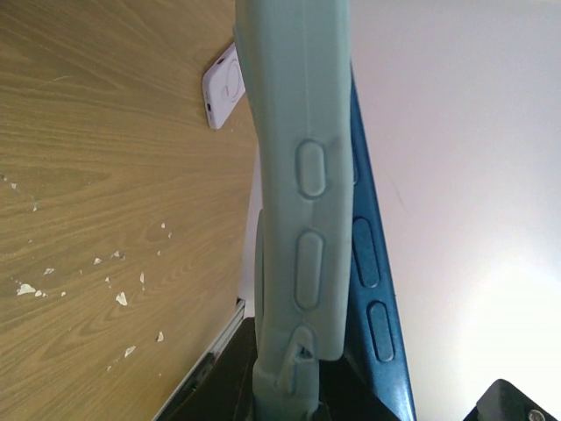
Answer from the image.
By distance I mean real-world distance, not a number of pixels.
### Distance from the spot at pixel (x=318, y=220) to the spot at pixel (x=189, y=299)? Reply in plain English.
Straight-line distance, the spot at pixel (x=189, y=299) to the spot at pixel (x=318, y=220): 495 mm.

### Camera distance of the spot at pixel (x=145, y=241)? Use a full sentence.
The camera depth at the spot at pixel (x=145, y=241) is 358 mm.

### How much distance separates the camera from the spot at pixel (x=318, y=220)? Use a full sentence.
The depth of the spot at pixel (x=318, y=220) is 45 mm.

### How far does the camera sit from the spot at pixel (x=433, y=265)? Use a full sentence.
Looking through the camera, the spot at pixel (x=433, y=265) is about 739 mm away.

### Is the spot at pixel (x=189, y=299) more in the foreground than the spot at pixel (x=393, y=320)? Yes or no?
No.

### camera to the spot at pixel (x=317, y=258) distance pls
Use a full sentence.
In this image, the depth of the spot at pixel (x=317, y=258) is roughly 46 mm.

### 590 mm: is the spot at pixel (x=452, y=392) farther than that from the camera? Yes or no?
Yes.

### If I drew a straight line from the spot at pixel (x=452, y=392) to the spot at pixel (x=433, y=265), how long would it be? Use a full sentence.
Between the spot at pixel (x=452, y=392) and the spot at pixel (x=433, y=265), the distance is 306 mm.

